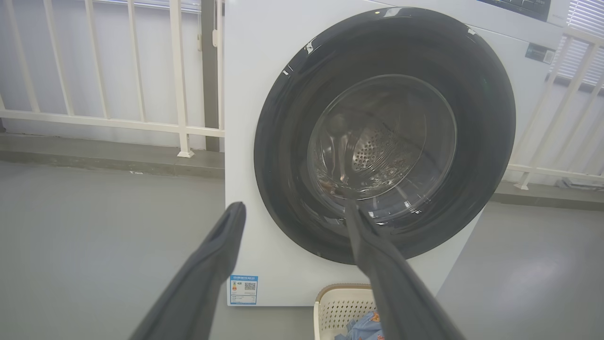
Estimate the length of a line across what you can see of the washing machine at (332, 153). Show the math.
Physical size ≈ 53.7 cm
Edges: (225, 153), (510, 153)
Size in pixels = 510 - 225 = 285 px
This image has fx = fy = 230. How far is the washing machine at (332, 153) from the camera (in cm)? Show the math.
Distance from the camera = focal length · physical size / size in pixels = 230 · 53.7 / 285 = 43.3 cm
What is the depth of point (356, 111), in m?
0.445
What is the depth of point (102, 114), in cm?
123.8
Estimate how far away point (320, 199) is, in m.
0.503
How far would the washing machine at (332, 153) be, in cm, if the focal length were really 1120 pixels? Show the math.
Distance from the camera = focal length · physical size / size in pixels = 1120 · 53.7 / 285 = 211.0 cm
